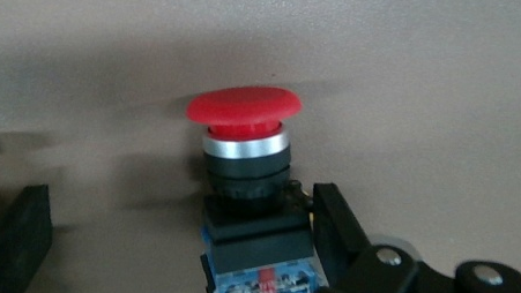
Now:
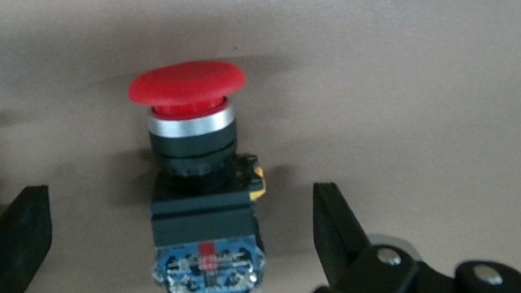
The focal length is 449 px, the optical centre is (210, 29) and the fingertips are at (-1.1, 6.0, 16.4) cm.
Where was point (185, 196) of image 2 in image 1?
[244, 220]
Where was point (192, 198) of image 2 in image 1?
[251, 222]
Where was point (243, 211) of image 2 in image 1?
[299, 233]
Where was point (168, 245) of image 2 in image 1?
[228, 271]
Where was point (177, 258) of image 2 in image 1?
[237, 286]
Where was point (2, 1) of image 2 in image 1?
[47, 25]
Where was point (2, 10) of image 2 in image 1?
[46, 34]
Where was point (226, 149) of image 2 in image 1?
[282, 172]
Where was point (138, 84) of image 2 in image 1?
[195, 105]
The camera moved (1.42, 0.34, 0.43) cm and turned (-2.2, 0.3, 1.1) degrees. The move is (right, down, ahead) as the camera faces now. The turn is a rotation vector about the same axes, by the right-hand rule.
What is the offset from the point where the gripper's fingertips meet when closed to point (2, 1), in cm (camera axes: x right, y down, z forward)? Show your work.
Same point in image 1: (47, 25)
Lens distortion: small
Corrected for the turn = (47, 25) rotated by (2.2, -0.3, -1.1) degrees = (44, 11)
Disparity in x = 44 - 2 = 42 px
Pixels from centre = 44 - 210 = -166 px
Depth = (focal length * move right - pixels from centre * move ahead) / disparity = (449 * 1.42 - (-166) * 0.43) / 42 = (637.58 - (-71.38)) / 42 = 708.96 / 42 = 16.9 cm
Right of the camera = (x - centre x) * depth / focal length = (2 - 210) * 16.9 / 449 = -7.8 cm
Down from the camera = (y - centre y) * depth / focal length = (1 - 29) * 16.9 / 449 = -1.1 cm
From the fingertips = (right, down, depth) - fingertips = (-7.8, -1.1, 16.9) - (-1.1, 6.0, 16.4) = (-6.7, -7.1, 0.5) cm
If I closed now, would that point be between the fingertips? no
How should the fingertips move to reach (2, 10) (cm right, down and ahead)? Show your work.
Same point in image 1: (46, 34)
Lens distortion: small
Corrected for the turn = (46, 34) rotated by (2.2, -0.3, -1.1) degrees = (43, 20)
Disparity in x = 43 - 2 = 41 px
Pixels from centre = 43 - 210 = -167 px
Depth = (focal length * move right - pixels from centre * move ahead) / disparity = (449 * 1.42 - (-167) * 0.43) / 41 = (637.58 - (-71.81)) / 41 = 709.39 / 41 = 17.3 cm
Right of the camera = (x - centre x) * depth / focal length = (2 - 210) * 17.3 / 449 = -8.0 cm
Down from the camera = (y - centre y) * depth / focal length = (10 - 29) * 17.3 / 449 = -0.7 cm
From the fingertips = (right, down, depth) - fingertips = (-8.0, -0.7, 17.3) - (-1.1, 6.0, 16.4) = (-6.9, -6.7, 0.9) cm
If I closed now, would that point be between the fingertips? no
